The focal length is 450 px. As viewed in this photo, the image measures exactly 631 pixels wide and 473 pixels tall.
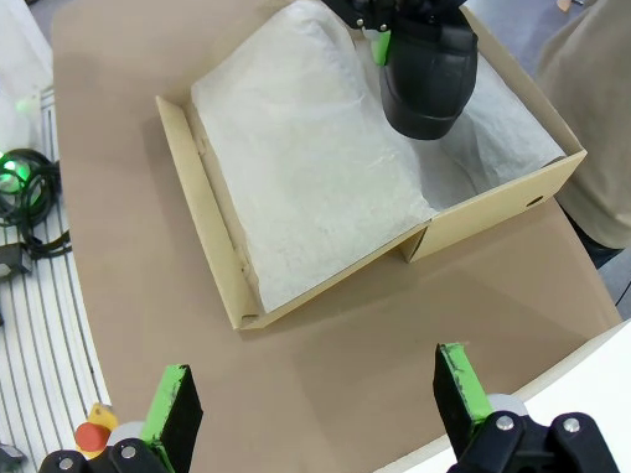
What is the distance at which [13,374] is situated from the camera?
0.58m

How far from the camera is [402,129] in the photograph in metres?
0.34

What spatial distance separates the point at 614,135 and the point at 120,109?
701mm

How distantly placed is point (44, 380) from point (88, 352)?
0.310ft

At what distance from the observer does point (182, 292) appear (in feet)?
1.60

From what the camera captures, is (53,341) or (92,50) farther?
(92,50)

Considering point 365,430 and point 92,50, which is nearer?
point 365,430

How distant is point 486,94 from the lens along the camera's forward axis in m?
0.48

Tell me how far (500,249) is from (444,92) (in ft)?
0.87

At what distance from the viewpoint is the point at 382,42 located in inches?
12.05

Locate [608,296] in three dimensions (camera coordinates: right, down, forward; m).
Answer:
(0.365, 0.074, 0.475)

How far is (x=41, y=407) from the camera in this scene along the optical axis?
558mm

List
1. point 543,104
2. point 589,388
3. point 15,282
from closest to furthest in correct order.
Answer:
point 589,388
point 543,104
point 15,282

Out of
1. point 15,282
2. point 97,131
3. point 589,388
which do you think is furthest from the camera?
point 15,282

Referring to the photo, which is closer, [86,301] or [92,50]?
[86,301]

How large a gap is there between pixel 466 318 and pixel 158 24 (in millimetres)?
656

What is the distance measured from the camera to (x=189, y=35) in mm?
654

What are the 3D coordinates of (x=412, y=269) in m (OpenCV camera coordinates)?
(0.108, 0.037, 0.495)

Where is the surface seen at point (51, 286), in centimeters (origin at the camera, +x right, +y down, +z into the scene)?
(-43.0, 8.0, 64.0)

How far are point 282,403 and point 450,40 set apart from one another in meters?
0.37

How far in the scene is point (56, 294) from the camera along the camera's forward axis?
0.63 m

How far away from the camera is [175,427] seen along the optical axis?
0.362 feet

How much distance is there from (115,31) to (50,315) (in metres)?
0.49
